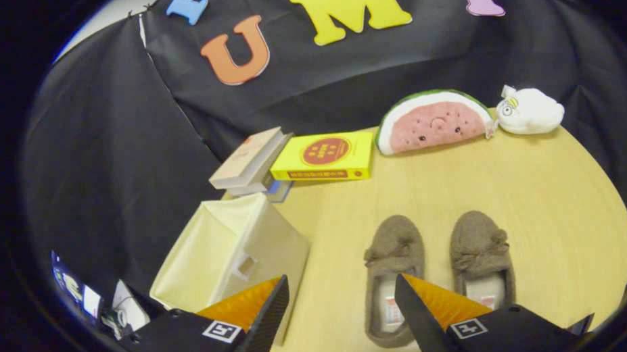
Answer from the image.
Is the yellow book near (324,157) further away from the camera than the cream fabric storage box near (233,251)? yes
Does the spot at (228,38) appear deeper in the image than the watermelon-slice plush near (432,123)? yes
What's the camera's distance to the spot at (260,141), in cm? 71.0cm
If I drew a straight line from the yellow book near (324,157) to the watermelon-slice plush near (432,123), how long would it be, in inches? 11.6in
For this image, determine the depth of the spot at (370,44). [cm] 61.8cm
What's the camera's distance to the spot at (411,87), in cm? 67.7cm
